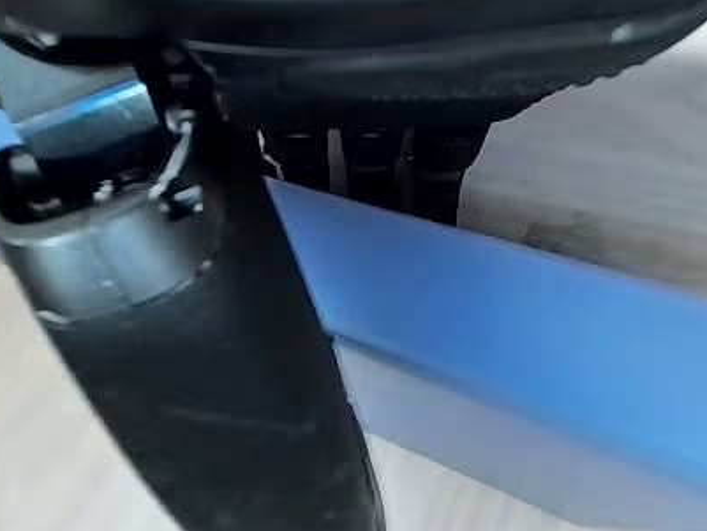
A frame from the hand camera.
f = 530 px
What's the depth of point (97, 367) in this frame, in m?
0.059 metres.
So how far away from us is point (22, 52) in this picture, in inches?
2.2 inches.
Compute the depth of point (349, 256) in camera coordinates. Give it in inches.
4.2 inches.
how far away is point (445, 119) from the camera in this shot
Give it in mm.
88 millimetres.
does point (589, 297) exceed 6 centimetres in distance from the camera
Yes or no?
Yes.
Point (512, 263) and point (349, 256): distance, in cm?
3.0 centimetres.
